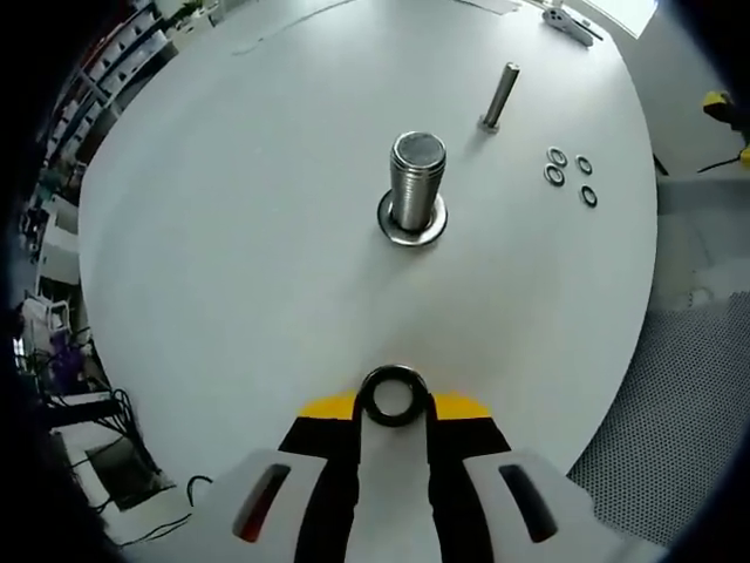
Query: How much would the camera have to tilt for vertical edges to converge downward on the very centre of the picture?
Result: approximately 10°
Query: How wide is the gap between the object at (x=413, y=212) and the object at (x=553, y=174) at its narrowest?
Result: approximately 94 millimetres
